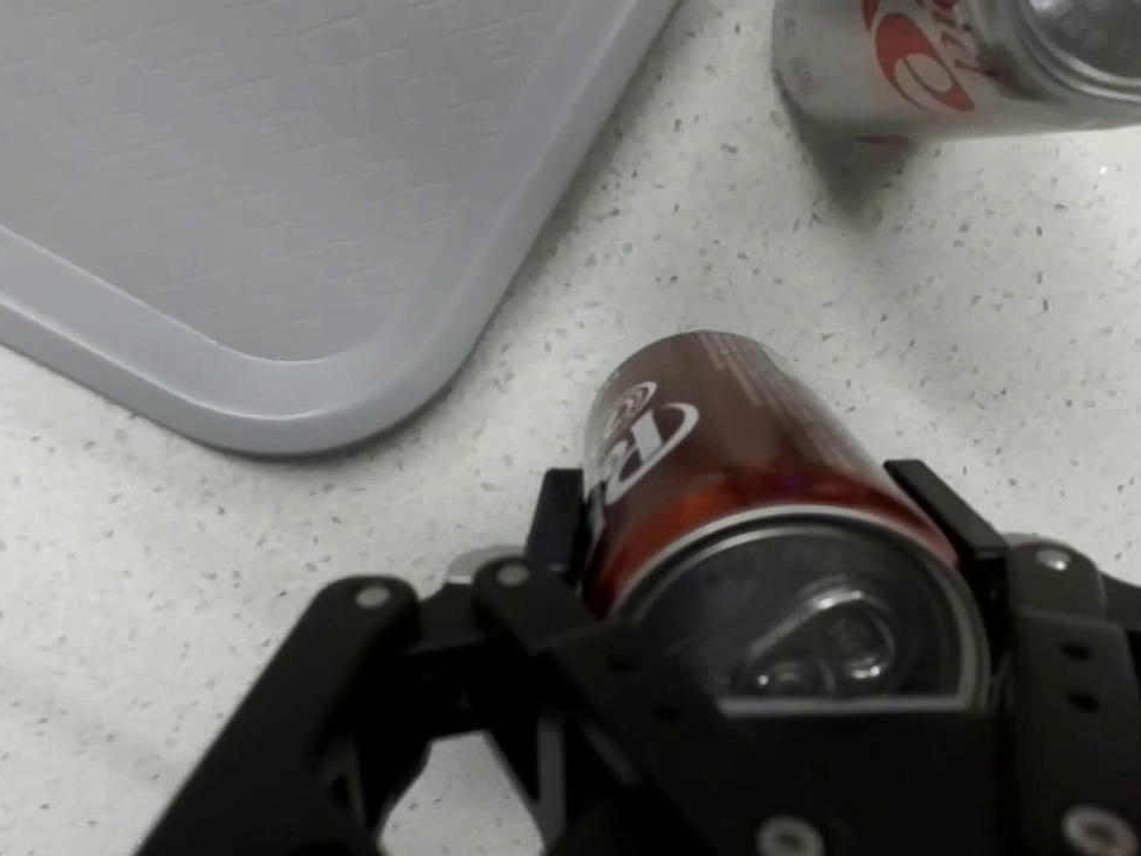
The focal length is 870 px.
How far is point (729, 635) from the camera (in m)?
0.131
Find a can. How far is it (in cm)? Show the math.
Position in the image: (769, 560)
Opposite edges: (590, 511), (928, 519)
Apparent span = sqrt((928 - 590)**2 + (519 - 511)**2) = 338 px
Physical span ~ 5.4 cm
Distance = focal length * physical span / apparent span = 870 * 5.4 / 338 = 13.9 cm
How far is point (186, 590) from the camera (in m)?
0.245
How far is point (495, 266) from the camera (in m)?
0.208
